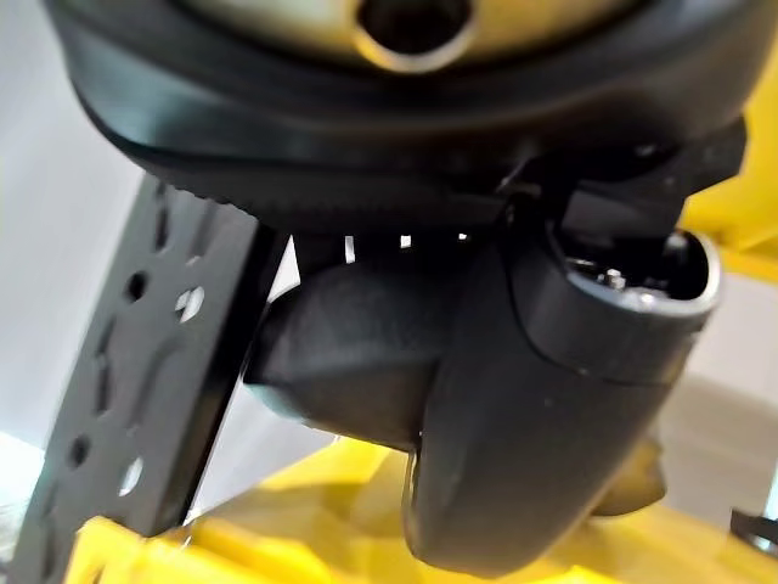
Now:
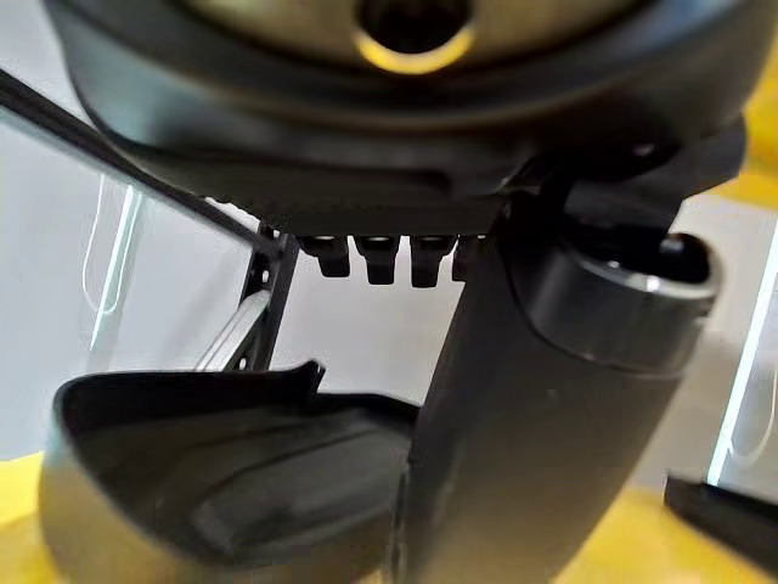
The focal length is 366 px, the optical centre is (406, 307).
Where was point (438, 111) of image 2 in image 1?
on the gripper
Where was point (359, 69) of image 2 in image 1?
on the gripper
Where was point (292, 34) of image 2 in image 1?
on the gripper
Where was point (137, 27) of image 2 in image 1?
on the gripper
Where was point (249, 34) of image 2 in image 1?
on the gripper
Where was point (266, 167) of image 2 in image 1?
on the gripper
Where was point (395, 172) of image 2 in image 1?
on the gripper
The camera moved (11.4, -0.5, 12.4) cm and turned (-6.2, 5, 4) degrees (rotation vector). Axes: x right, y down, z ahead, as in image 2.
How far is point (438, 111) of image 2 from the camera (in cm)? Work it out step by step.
Match in image 1: it moves with the camera, so can't triangulate
Depth by eye: about 4.5 cm
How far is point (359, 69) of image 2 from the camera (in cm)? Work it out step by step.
Match in image 1: it moves with the camera, so can't triangulate
Depth by eye: about 4.3 cm
